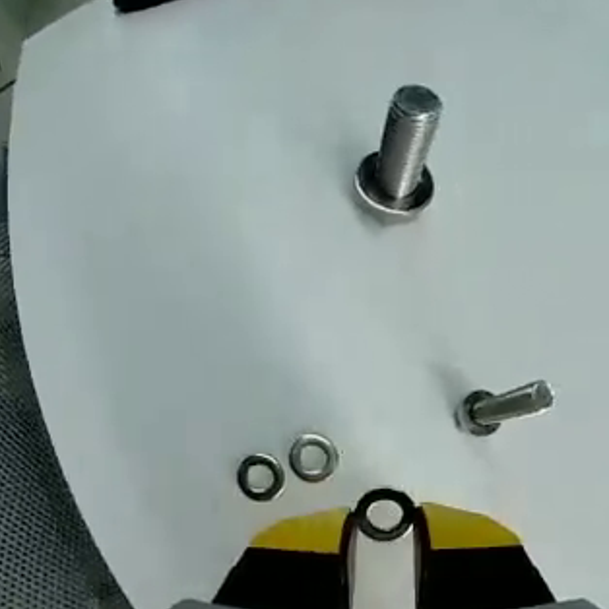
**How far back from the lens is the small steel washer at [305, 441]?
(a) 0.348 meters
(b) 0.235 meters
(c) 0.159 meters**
c

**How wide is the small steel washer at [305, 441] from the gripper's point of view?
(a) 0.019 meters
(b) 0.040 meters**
a

